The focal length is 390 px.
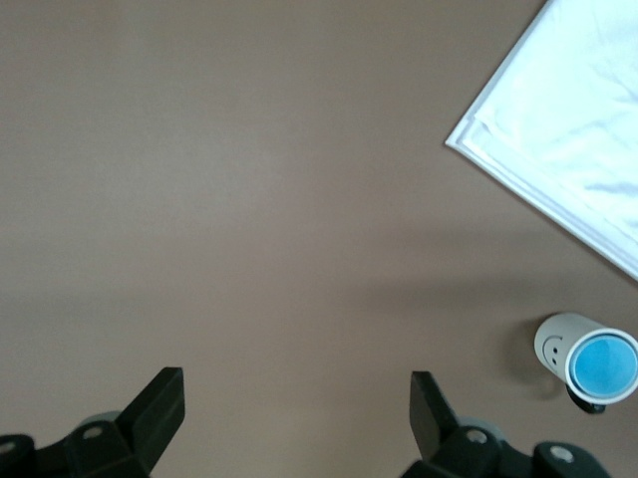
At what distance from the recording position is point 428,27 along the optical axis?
52.3 centimetres

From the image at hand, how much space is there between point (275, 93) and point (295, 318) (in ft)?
1.05

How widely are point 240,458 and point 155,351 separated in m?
0.21

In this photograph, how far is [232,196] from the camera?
1.777ft

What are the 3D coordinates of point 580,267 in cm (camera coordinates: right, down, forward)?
(38.1, 3.5, 56.4)

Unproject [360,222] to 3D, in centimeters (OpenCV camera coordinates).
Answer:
(5.4, -3.0, 55.2)

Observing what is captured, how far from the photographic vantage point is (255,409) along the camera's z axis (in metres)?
0.59

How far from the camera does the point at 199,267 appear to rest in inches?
21.89

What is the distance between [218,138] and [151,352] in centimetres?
32.9

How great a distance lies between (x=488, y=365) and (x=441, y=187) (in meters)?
0.28

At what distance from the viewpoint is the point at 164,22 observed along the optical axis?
0.51 metres

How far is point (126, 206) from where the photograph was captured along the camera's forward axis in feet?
1.78

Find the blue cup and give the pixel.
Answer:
(603,365)

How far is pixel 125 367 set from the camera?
576mm

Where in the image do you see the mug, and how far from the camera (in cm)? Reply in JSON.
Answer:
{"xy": [555, 343], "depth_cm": 52.8}

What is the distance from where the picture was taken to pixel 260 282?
1.840 ft
